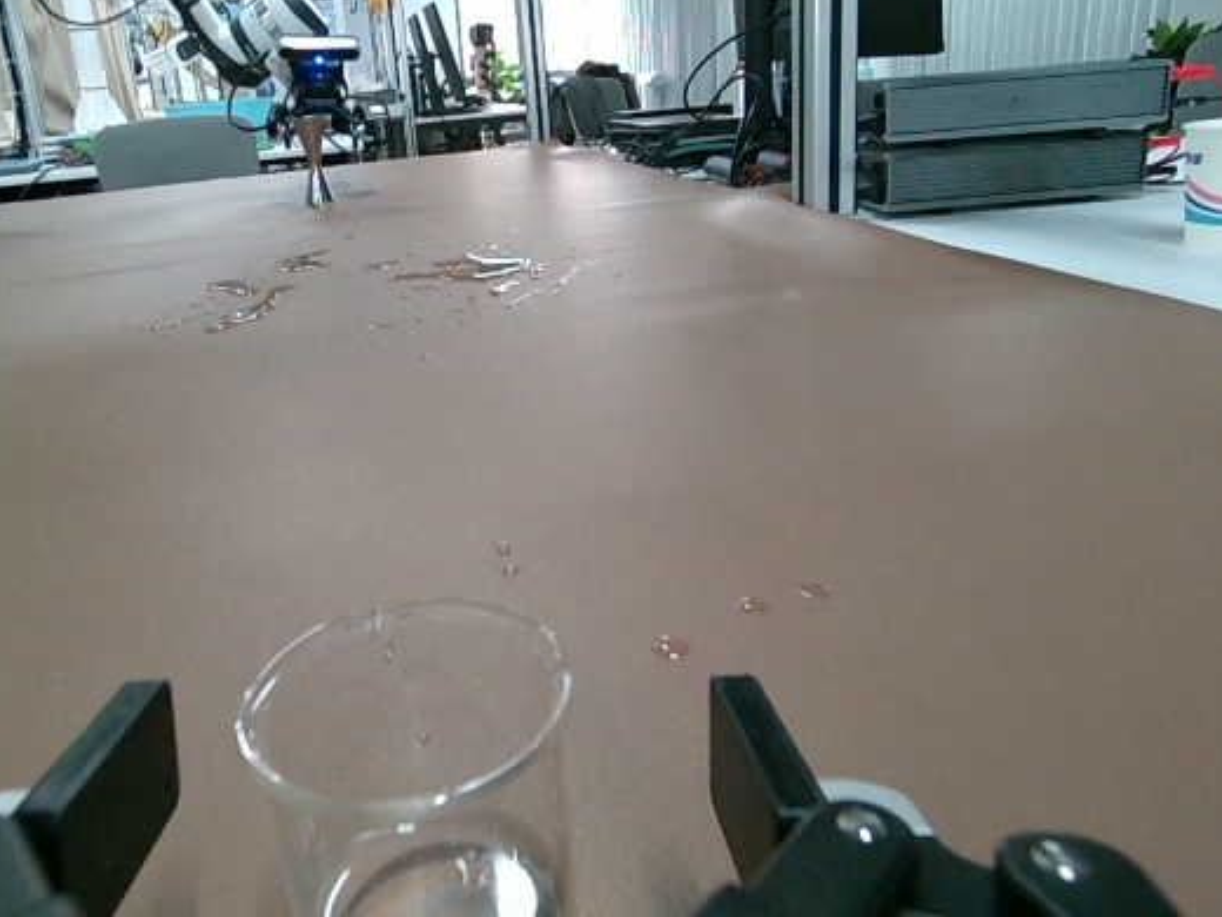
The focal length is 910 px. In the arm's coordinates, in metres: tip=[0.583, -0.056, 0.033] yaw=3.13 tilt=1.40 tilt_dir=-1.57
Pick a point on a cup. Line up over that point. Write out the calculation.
Cup: pixel (398, 734)
Where the gripper would land: (465, 861)
Offset right in the image: about -0.017 m
Offset up in the image: about 0.040 m
Image right, in the arm's axes = (cos(yaw), sin(yaw)) = (cos(3.13), sin(3.13)) = (-1.000, 0.012)
Image up, in the arm's axes = (-sin(yaw), cos(yaw)) = (-0.012, -1.000)
Move = offset right * image right + offset up * image up = -0.017 * (-1.000, 0.012) + 0.040 * (-0.012, -1.000) = (0.017, -0.040) m
New position = tip + move = (0.583, -0.056) + (0.017, -0.040) = (0.600, -0.096) m
Distance to move = sqrt(0.017^2 + (-0.040)^2) = 0.043 m
Lined up before moving (within 0.02 m)? 0.043 >= 0.02, so no
